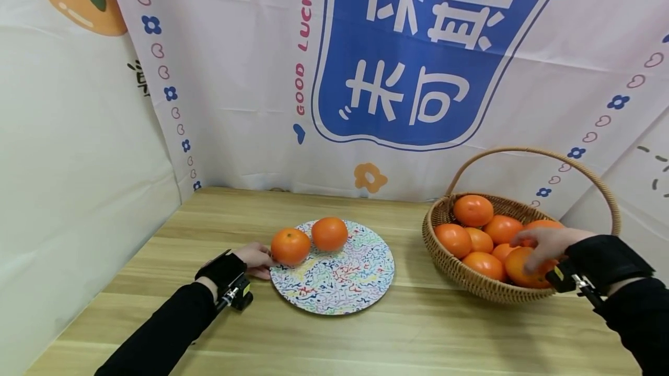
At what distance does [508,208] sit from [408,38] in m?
0.46

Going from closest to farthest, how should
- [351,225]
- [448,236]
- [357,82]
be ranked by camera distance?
1. [448,236]
2. [357,82]
3. [351,225]

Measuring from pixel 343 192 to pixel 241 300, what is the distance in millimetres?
407

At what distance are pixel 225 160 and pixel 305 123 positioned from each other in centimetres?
25.8

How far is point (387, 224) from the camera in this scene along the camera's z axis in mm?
649

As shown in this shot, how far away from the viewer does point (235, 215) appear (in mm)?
626

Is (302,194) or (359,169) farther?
(302,194)

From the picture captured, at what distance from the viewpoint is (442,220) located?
0.58 m

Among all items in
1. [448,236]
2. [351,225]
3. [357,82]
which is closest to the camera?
[448,236]

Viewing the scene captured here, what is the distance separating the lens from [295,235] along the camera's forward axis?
481mm

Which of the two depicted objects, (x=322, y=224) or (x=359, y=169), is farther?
(x=359, y=169)

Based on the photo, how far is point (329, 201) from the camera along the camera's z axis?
2.350 feet

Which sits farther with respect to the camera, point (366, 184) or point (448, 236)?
point (366, 184)

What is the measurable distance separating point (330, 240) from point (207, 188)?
421 millimetres

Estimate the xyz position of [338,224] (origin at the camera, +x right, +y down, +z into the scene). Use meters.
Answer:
(-0.009, 0.083, 0.526)

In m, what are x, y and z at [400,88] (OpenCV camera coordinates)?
(0.116, -0.223, 0.506)

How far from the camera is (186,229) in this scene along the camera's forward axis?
0.57 meters

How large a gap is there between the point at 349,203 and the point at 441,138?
30.4cm

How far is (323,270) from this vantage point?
0.50 m

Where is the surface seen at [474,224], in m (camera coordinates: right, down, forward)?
(0.274, 0.083, 0.522)

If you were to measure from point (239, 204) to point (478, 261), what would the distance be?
0.57 m

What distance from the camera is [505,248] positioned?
476 mm

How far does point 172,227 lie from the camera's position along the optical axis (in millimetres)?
573
